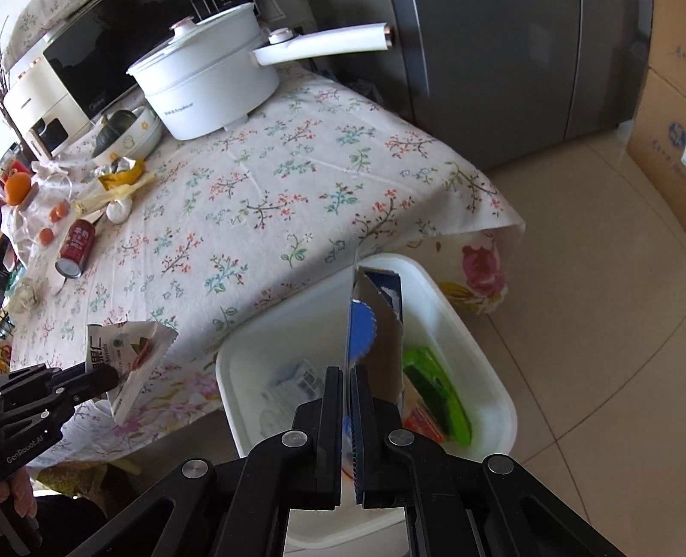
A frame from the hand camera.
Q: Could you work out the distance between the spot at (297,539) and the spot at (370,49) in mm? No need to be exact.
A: 564 millimetres
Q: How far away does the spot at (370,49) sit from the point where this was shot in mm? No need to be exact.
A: 330 millimetres
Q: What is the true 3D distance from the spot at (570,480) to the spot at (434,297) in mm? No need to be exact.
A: 436 millimetres
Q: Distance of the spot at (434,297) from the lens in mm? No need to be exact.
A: 277 millimetres
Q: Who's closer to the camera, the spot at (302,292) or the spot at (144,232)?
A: The spot at (302,292)
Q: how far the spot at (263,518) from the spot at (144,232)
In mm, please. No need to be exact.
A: 426 millimetres
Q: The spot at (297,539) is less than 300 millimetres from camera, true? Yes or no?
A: Yes
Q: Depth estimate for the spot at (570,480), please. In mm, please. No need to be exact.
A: 323 millimetres
